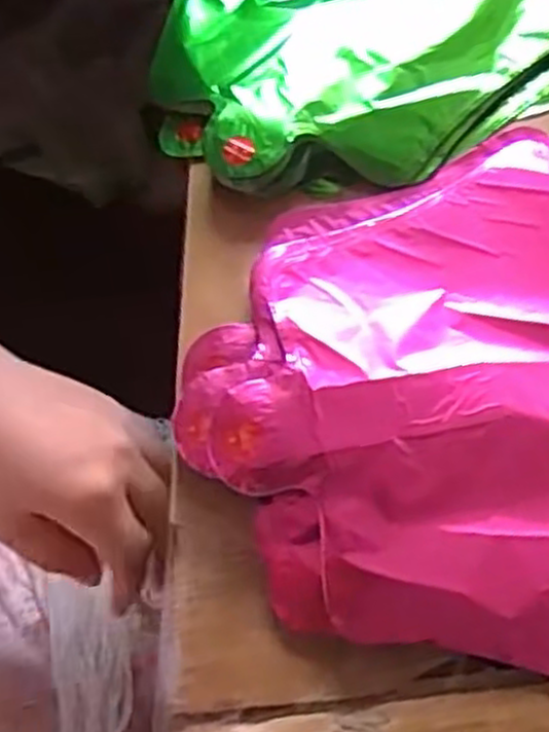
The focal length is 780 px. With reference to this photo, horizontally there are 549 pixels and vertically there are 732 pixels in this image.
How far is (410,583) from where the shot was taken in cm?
31.8

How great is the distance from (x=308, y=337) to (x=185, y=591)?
110 millimetres

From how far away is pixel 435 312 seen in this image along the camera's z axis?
1.160ft

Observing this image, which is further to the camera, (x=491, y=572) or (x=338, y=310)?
(x=338, y=310)

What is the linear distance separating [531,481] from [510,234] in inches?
4.67

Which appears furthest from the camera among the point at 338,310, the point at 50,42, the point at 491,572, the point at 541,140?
the point at 50,42

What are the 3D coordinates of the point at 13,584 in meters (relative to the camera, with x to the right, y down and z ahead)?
(-0.136, 0.111, 0.487)

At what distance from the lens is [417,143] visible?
1.275 ft

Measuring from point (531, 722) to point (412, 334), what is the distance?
0.152m

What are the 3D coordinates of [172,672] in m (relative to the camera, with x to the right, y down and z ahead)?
(-0.034, 0.110, 0.334)

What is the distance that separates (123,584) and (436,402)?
171mm

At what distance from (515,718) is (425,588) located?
5.5 centimetres

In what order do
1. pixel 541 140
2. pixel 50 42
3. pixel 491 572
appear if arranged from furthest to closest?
pixel 50 42
pixel 541 140
pixel 491 572

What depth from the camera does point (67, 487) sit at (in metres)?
0.366

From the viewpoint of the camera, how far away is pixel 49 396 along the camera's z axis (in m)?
0.386

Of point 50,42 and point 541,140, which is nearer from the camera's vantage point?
point 541,140

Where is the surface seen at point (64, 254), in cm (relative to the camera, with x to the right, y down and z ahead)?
(-42.9, -24.8, 171.2)

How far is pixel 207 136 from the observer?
391mm

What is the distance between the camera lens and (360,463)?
329 mm

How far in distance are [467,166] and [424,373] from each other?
0.123m

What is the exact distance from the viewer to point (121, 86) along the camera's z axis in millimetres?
1150

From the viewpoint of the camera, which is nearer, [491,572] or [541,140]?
[491,572]

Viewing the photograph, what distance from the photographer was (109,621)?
0.470 metres
